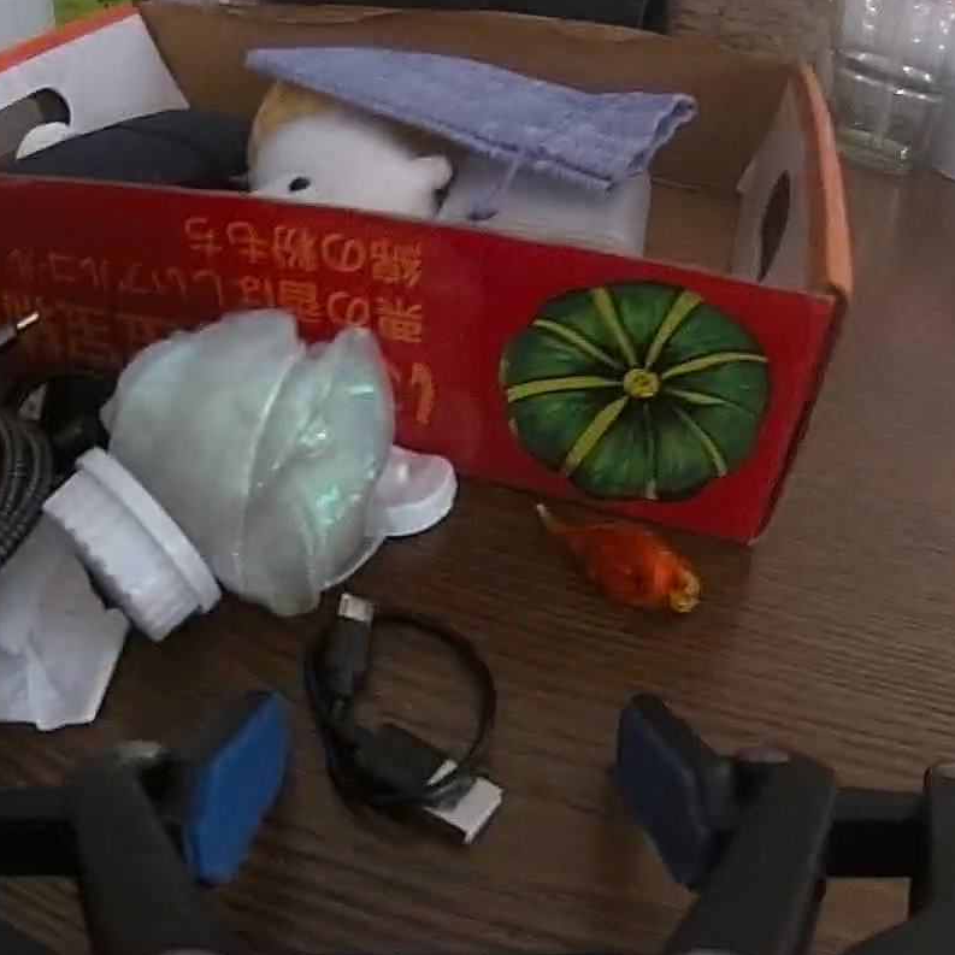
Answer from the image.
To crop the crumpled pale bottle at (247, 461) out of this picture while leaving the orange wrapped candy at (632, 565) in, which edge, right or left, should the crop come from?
Left
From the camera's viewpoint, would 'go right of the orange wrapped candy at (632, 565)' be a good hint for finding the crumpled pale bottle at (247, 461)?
No
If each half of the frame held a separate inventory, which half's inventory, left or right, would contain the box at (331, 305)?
Left
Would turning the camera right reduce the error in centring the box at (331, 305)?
No
